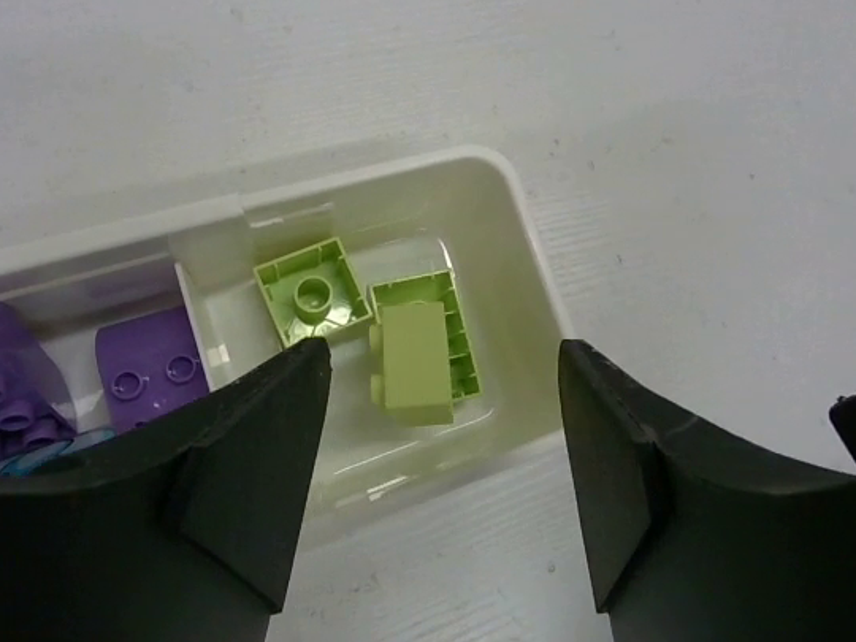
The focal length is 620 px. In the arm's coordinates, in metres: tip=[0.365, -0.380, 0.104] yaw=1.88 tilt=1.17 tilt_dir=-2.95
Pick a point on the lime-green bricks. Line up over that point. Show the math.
Lime-green bricks: at (417, 355)
Spot straight below the gripper: (422, 373)
Error right in the image ≈ -0.001 m
Error up in the image ≈ 0.006 m
Image right, in the arm's axes = (cos(yaw), sin(yaw)) = (cos(1.88), sin(1.88)) = (-0.304, 0.953)
Image up, in the arm's axes = (-sin(yaw), cos(yaw)) = (-0.953, -0.304)
Move = error right × image right + error up × image up = -0.001 × (-0.304, 0.953) + 0.006 × (-0.953, -0.304) = (-0.005, -0.003) m
Target = tip + move = (0.365, -0.380) + (-0.005, -0.003) = (0.360, -0.383) m
Length of the move = √((-0.005)² + (-0.003)²) = 0.006 m
Lined up before moving (within 0.02 m)? 0.006 < 0.02, so yes
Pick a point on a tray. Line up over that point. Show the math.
Tray: at (508, 205)
Spot straight below the gripper: (422, 373)
Error right in the image ≈ 0.026 m
Error up in the image ≈ 0.055 m
Image right, in the arm's axes = (cos(yaw), sin(yaw)) = (cos(1.88), sin(1.88)) = (-0.304, 0.953)
Image up, in the arm's axes = (-sin(yaw), cos(yaw)) = (-0.953, -0.304)
Move = error right × image right + error up × image up = 0.026 × (-0.304, 0.953) + 0.055 × (-0.953, -0.304) = (-0.060, 0.008) m
Target = tip + move = (0.365, -0.380) + (-0.060, 0.008) = (0.305, -0.372) m
Length of the move = √((-0.060)² + 0.008²) = 0.061 m
Lined up before moving (within 0.02 m)? 0.061 ≥ 0.02, so no
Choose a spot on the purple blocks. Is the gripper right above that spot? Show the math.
Purple blocks: at (148, 363)
Spot straight below the gripper: (422, 373)
Error right in the image ≈ -0.083 m
Error up in the image ≈ 0.004 m
Image right, in the arm's axes = (cos(yaw), sin(yaw)) = (cos(1.88), sin(1.88)) = (-0.304, 0.953)
Image up, in the arm's axes = (-sin(yaw), cos(yaw)) = (-0.953, -0.304)
Move = error right × image right + error up × image up = -0.083 × (-0.304, 0.953) + 0.004 × (-0.953, -0.304) = (0.021, -0.080) m
Target = tip + move = (0.365, -0.380) + (0.021, -0.080) = (0.386, -0.460) m
Length of the move = √(0.021² + (-0.080)²) = 0.083 m
Lined up (within 0.02 m)? 0.083 ≥ 0.02, so no
